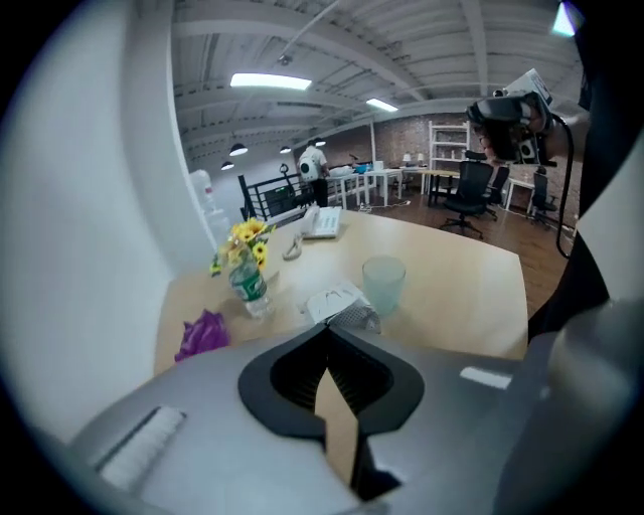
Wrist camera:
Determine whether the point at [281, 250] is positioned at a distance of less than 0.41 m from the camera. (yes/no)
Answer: no
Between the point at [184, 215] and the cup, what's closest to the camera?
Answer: the cup
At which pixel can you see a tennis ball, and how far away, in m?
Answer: I can't answer that: there isn't a tennis ball in the photo.
